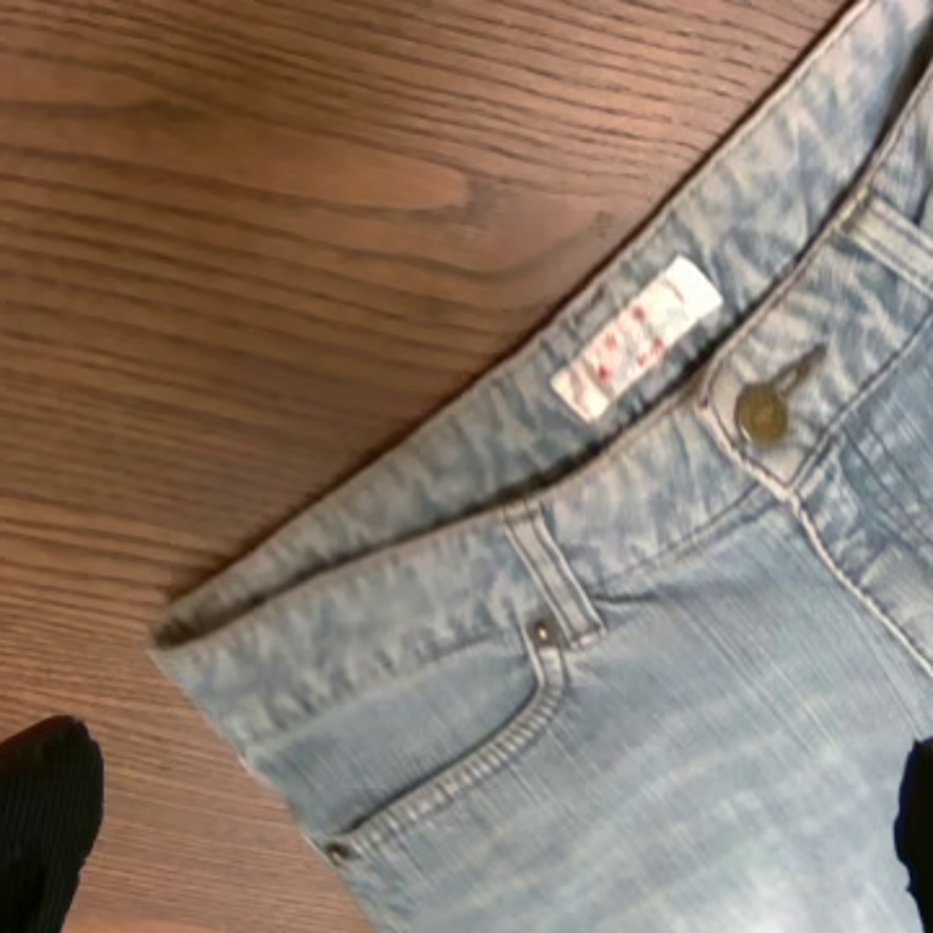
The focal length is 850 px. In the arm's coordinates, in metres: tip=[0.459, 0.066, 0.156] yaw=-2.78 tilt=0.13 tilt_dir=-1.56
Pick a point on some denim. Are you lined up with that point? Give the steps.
Denim: at (581, 664)
Spot straight below the gripper: (477, 406)
Error right in the picture ≈ 0.034 m
Error up in the picture ≈ -0.089 m
Picture right, in the arm's axes = (cos(yaw), sin(yaw)) = (cos(-2.78), sin(-2.78)) = (-0.935, -0.354)
Picture up, in the arm's axes = (-sin(yaw), cos(yaw)) = (0.354, -0.935)
Move = error right * picture right + error up * picture up = 0.034 * (-0.935, -0.354) + (-0.089) * (0.354, -0.935) = (-0.063, 0.071) m
Goal = tip + move = (0.459, 0.066) + (-0.063, 0.071) = (0.396, 0.137) m
Length of the move = sqrt((-0.063)^2 + 0.071^2) = 0.095 m
Lined up (within 0.02 m)? 0.095 >= 0.02, so no
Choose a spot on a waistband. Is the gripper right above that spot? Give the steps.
Waistband: at (517, 506)
Spot straight below the gripper: (477, 406)
Error right in the picture ≈ 0.011 m
Error up in the picture ≈ -0.032 m
Picture right, in the arm's axes = (cos(yaw), sin(yaw)) = (cos(-2.78), sin(-2.78)) = (-0.935, -0.354)
Picture up, in the arm's axes = (-sin(yaw), cos(yaw)) = (0.354, -0.935)
Move = error right * picture right + error up * picture up = 0.011 * (-0.935, -0.354) + (-0.032) * (0.354, -0.935) = (-0.022, 0.026) m
Goal = tip + move = (0.459, 0.066) + (-0.022, 0.026) = (0.437, 0.092) m
Length of the move = sqrt((-0.022)^2 + 0.026^2) = 0.034 m
Lined up (within 0.02 m)? 0.034 >= 0.02, so no
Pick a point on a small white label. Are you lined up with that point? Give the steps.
Small white label: at (677, 296)
Spot straight below the gripper: (477, 406)
Error right in the picture ≈ 0.056 m
Error up in the picture ≈ 0.032 m
Picture right, in the arm's axes = (cos(yaw), sin(yaw)) = (cos(-2.78), sin(-2.78)) = (-0.935, -0.354)
Picture up, in the arm's axes = (-sin(yaw), cos(yaw)) = (0.354, -0.935)
Move = error right * picture right + error up * picture up = 0.056 * (-0.935, -0.354) + 0.032 * (0.354, -0.935) = (-0.041, -0.050) m
Goal = tip + move = (0.459, 0.066) + (-0.041, -0.050) = (0.418, 0.016) m
Length of the move = sqrt((-0.041)^2 + (-0.050)^2) = 0.065 m
Lined up (within 0.02 m)? 0.065 >= 0.02, so no
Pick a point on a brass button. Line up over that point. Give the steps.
Brass button: at (758, 410)
Spot straight below the gripper: (477, 406)
Error right in the picture ≈ 0.083 m
Error up in the picture ≈ -0.001 m
Picture right, in the arm's axes = (cos(yaw), sin(yaw)) = (cos(-2.78), sin(-2.78)) = (-0.935, -0.354)
Picture up, in the arm's axes = (-sin(yaw), cos(yaw)) = (0.354, -0.935)
Move = error right * picture right + error up * picture up = 0.083 * (-0.935, -0.354) + (-0.001) * (0.354, -0.935) = (-0.078, -0.028) m
Goal = tip + move = (0.459, 0.066) + (-0.078, -0.028) = (0.381, 0.038) m
Length of the move = sqrt((-0.078)^2 + (-0.028)^2) = 0.083 m
Lined up before the move (within 0.02 m)? 0.083 >= 0.02, so no
